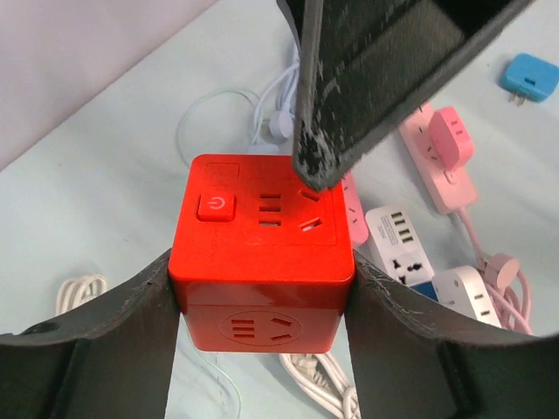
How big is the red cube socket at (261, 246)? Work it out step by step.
True size ≈ 7.6 cm
Opposite edges: (259, 352), (263, 155)
Size in the image = √((263 - 259)² + (352 - 155)²) = 197 px
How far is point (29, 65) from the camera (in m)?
0.458
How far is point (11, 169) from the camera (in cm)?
52.0
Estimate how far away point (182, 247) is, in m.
0.120
